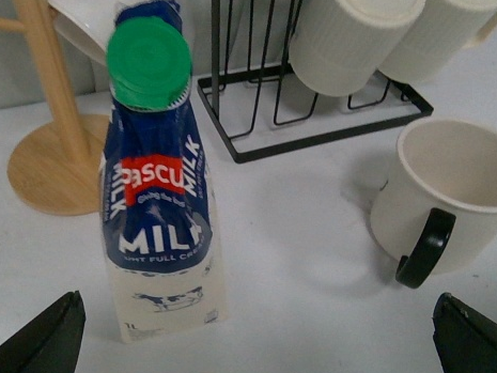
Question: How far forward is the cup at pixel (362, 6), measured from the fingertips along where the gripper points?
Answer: 25 centimetres

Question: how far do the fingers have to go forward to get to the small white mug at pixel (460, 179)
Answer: 23 centimetres

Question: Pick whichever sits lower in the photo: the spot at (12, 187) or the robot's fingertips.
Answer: the robot's fingertips

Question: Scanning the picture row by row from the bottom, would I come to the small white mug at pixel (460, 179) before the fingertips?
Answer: no

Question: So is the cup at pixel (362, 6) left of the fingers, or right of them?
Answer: right

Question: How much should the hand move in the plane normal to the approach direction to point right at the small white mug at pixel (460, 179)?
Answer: right 19 centimetres, then down 8 centimetres

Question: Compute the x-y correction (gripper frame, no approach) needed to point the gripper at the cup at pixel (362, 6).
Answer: right 10 centimetres, then up 4 centimetres

